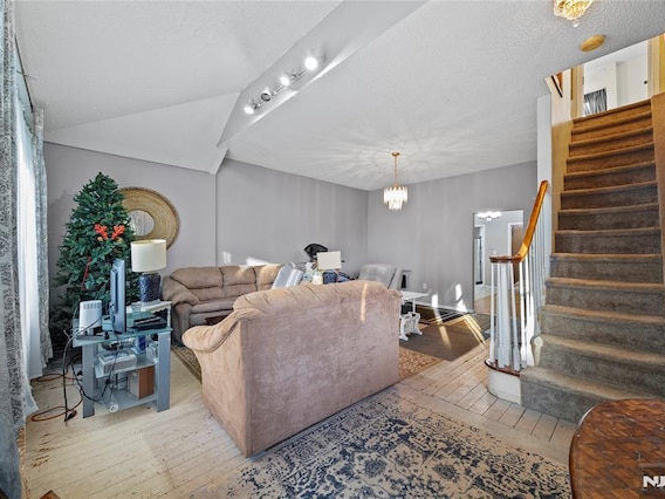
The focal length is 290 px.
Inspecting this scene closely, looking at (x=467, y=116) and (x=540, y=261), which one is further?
(x=467, y=116)

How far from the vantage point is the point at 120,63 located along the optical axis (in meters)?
2.33

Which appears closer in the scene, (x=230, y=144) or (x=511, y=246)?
(x=230, y=144)

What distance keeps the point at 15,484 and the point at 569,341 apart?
3.22 m

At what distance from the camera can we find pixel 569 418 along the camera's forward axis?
2106 mm

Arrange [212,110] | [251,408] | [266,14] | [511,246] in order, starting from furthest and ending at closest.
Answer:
[511,246], [212,110], [266,14], [251,408]

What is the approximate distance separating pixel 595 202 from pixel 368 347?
299 centimetres

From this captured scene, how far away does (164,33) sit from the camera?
2.10 metres

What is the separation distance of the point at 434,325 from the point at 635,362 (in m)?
2.84

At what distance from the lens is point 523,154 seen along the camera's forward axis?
4.70 metres

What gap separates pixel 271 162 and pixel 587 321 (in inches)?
195

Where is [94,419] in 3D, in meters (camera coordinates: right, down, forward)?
(-1.79, 1.28, 2.24)

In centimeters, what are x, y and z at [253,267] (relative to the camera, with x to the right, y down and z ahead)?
(-141, 33, 529)

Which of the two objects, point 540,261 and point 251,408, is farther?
point 540,261

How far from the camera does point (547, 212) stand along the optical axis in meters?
2.88

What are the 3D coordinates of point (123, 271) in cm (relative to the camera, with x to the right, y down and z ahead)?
(-164, 17, 234)

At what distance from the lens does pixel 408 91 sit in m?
2.88

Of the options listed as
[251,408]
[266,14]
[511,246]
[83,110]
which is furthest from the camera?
[511,246]

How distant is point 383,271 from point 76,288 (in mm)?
4843

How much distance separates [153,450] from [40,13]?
107 inches

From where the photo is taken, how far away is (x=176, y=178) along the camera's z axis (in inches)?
185

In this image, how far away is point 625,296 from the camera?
232 cm

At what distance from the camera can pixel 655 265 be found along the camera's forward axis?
234cm
